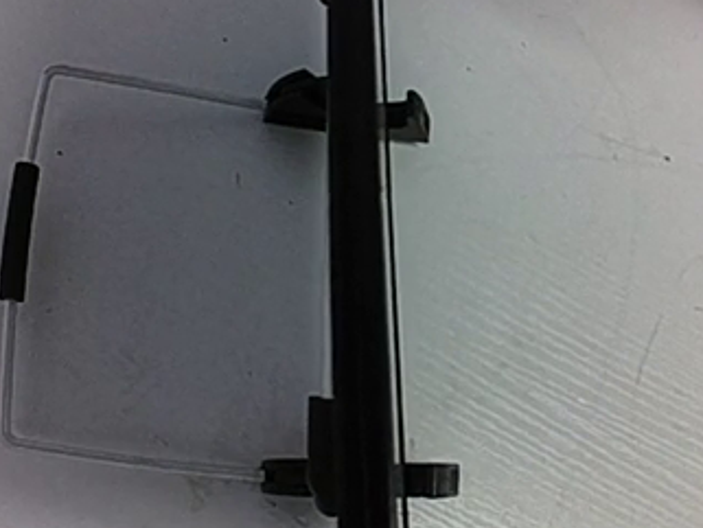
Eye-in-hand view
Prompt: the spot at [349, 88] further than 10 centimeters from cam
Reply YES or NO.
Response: NO

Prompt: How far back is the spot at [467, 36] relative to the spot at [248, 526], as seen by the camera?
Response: 10.6 centimeters

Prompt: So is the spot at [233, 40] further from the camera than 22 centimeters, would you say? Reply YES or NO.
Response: YES

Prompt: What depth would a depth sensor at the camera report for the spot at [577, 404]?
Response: 31.7 centimeters

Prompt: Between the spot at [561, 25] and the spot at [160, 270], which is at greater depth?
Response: the spot at [561, 25]

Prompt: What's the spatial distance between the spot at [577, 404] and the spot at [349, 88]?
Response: 26.7 centimeters

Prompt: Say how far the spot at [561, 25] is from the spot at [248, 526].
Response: 30.9 centimeters

